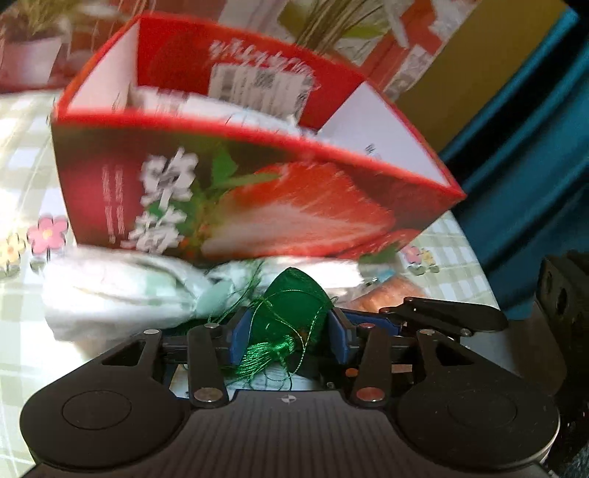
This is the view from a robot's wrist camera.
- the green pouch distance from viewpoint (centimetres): 14.2
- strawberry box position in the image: (257,205)
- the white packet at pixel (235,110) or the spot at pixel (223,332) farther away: white packet at pixel (235,110)
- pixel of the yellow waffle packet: can't see any yellow waffle packet
